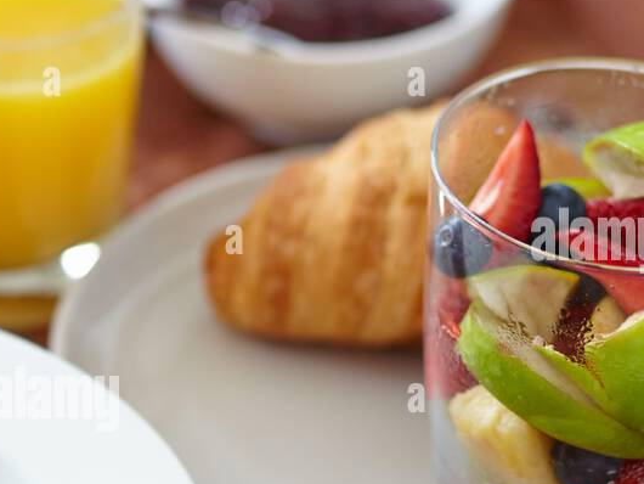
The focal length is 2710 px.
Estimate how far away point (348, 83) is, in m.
0.767
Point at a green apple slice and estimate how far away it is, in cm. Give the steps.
Location: (542, 389)
Edges: (459, 327), (638, 459)
Span in the image = √((638 − 459)² + (459 − 327)²) = 222 px
Real span ≈ 4.9 cm
Distance = focal length × real span / span in the image = 2710 × 4.9 / 222 = 59.8 cm
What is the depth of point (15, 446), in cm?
63.3
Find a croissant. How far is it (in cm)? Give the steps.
Location: (335, 241)
Edges: (253, 332), (436, 107)
Span in the image = √((436 − 253)² + (332 − 107)²) = 290 px
Real span ≈ 7.6 cm
Distance = focal length × real span / span in the image = 2710 × 7.6 / 290 = 71.0 cm
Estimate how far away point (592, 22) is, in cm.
85.0
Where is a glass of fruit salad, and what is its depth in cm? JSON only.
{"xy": [596, 311], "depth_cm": 59.8}
